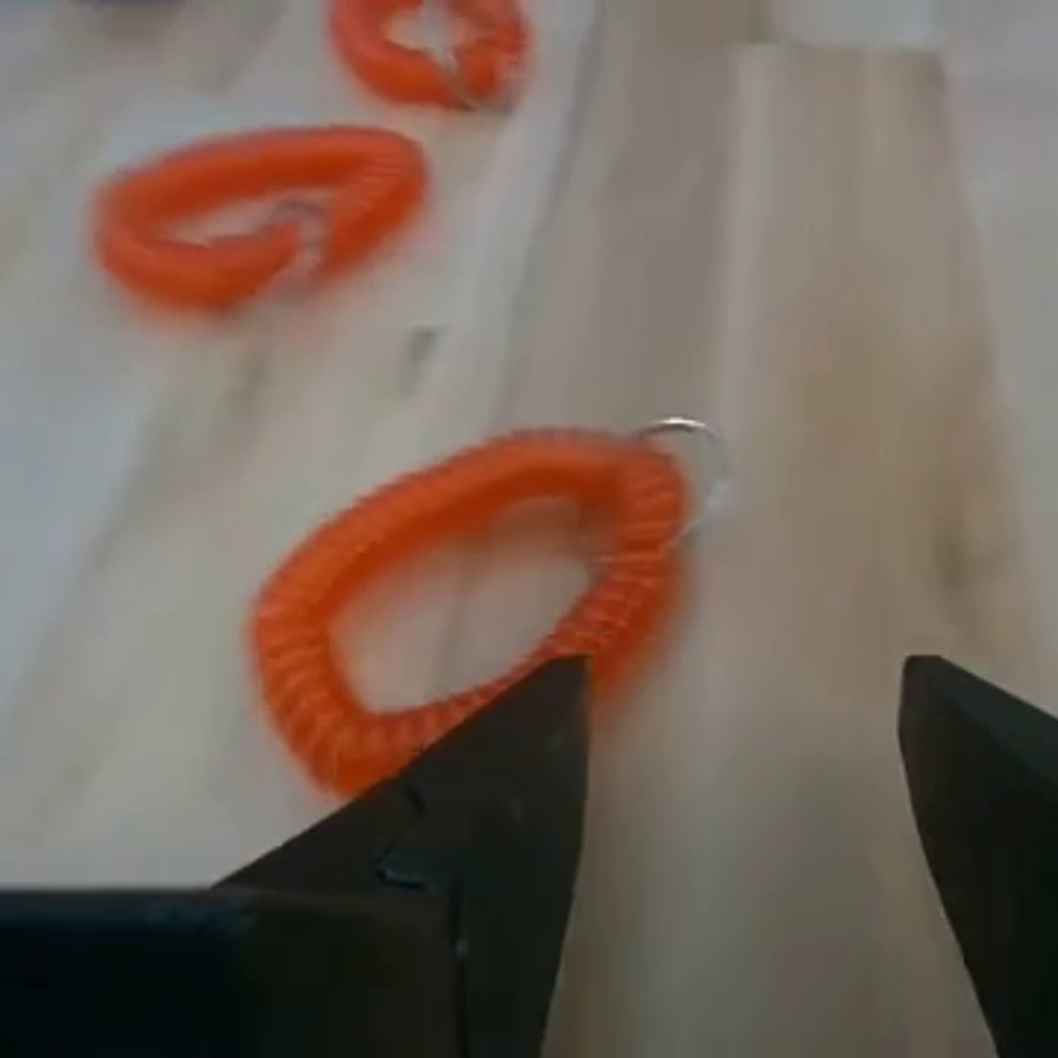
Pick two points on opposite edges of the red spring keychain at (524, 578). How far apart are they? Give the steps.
Real size ≈ 6.5 cm
Endpoints: (263, 679), (716, 505)
Apparent size = √((716 − 263)² + (679 − 505)²) = 485 px
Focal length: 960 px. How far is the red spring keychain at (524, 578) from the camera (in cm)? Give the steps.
Depth = focal length × real size / apparent size = 960 × 6.5 / 485 = 12.9 cm
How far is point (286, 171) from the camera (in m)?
0.181
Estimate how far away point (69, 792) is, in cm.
11.5
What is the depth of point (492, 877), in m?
0.067
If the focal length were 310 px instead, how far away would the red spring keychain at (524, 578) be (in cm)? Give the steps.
Depth = focal length × real size / apparent size = 310 × 6.5 / 485 = 4.2 cm
